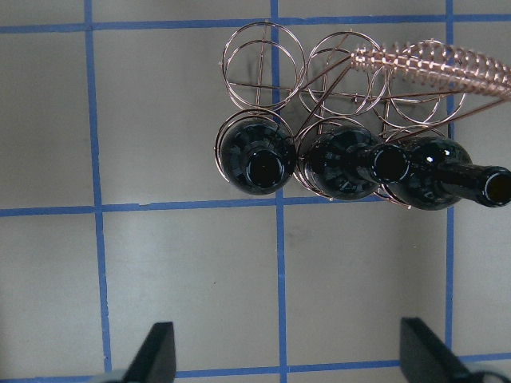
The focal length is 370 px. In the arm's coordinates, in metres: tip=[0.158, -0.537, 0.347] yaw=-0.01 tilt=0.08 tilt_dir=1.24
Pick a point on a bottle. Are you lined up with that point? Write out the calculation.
Bottle: pixel (258, 153)
Going straight down, the gripper lands at: (260, 230)
Offset right in the image ≈ -0.009 m
Offset up in the image ≈ 0.083 m
Image right, in the arm's axes = (cos(yaw), sin(yaw)) = (cos(-0.01), sin(-0.01)) = (1.000, -0.010)
Image up, in the arm's axes = (-sin(yaw), cos(yaw)) = (0.010, 1.000)
Move = offset right × image right + offset up × image up = -0.009 × (1.000, -0.010) + 0.083 × (0.010, 1.000) = (-0.008, 0.083) m
New position = tip + move = (0.158, -0.537) + (-0.008, 0.083) = (0.150, -0.454) m
Length of the move = √((-0.008)² + 0.083²) = 0.083 m
Lined up (within 0.02 m)? 0.083 ≥ 0.02, so no
